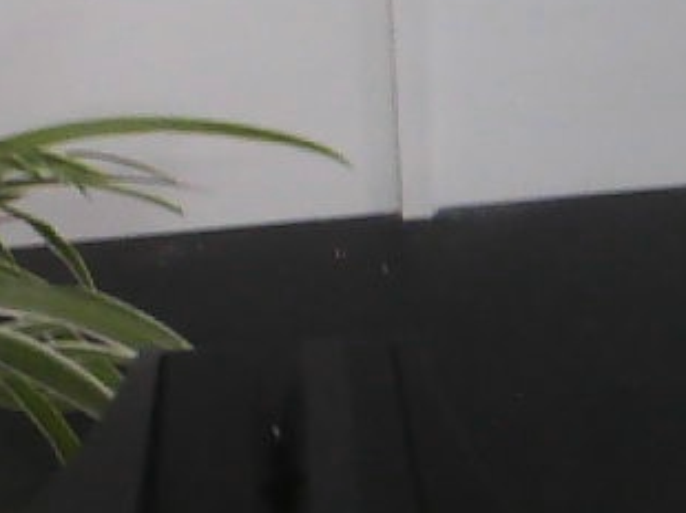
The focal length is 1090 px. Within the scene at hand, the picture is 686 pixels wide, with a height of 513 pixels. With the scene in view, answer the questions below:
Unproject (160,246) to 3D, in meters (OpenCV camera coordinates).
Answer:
(-0.138, -0.007, 0.821)

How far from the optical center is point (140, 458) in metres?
0.095

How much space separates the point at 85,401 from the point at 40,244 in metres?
0.485

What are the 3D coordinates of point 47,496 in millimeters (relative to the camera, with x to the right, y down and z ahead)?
(-24, 19, 90)

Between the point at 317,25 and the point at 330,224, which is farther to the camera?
the point at 330,224

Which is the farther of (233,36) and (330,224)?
(330,224)

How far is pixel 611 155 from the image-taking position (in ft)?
2.782

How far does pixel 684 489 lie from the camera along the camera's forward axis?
1.893 feet

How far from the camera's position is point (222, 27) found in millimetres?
764

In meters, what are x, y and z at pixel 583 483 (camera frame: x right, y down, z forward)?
(0.122, 0.115, 0.583)

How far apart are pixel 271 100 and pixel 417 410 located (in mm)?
706

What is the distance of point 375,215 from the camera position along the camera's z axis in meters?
0.846

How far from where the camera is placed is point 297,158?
81.9 centimetres

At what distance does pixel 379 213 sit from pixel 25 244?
0.275 meters

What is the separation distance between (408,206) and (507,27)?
0.155 m

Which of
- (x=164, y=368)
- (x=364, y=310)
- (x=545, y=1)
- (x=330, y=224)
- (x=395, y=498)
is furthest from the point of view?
(x=330, y=224)

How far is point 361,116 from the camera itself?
809mm

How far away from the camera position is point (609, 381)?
0.655 m

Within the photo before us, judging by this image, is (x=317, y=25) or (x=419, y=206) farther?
(x=419, y=206)

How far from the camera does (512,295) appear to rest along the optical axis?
737mm

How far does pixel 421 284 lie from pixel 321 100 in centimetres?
15.7

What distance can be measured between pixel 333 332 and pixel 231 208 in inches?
6.83

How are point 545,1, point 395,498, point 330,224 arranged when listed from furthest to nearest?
1. point 330,224
2. point 545,1
3. point 395,498
